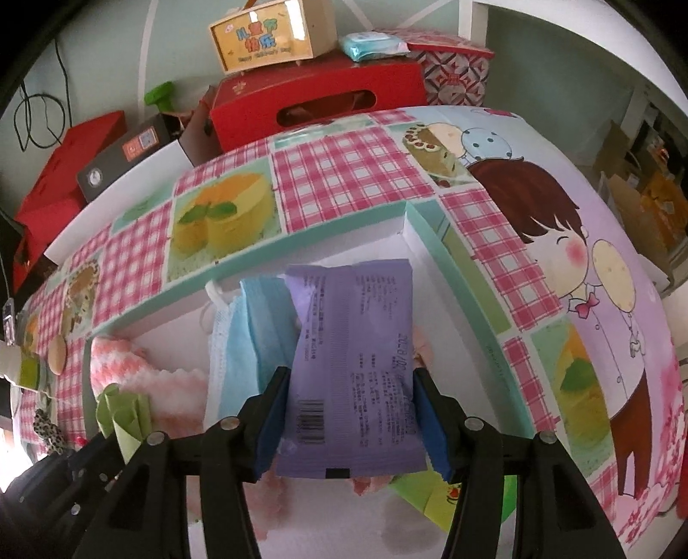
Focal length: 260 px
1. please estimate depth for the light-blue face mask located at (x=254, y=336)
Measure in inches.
4.6 in
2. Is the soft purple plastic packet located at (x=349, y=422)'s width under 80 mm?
yes
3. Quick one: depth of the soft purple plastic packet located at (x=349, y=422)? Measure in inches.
3.6 in
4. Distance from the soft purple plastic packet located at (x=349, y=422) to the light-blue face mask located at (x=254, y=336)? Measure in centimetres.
5.8 cm
